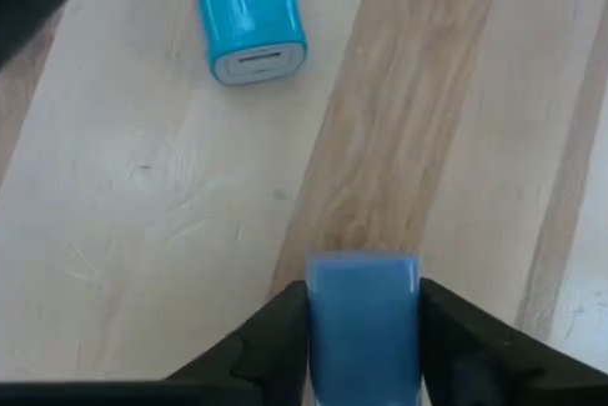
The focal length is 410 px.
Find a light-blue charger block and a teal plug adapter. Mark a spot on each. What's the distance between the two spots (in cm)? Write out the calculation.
Light-blue charger block: pixel (361, 327), depth ≈ 9.4 cm
Teal plug adapter: pixel (252, 36), depth ≈ 10.6 cm
Gap in the image plane ≈ 7.9 cm
Depth gap = 10.6 − 9.4 = 1.2 cm
Straight-line distance = √(gap in the image plane² + depth gap²) = √(7.9² + 1.2²) = 8.0 cm
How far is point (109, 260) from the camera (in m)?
0.126
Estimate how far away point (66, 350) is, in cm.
12.4
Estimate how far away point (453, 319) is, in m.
0.080
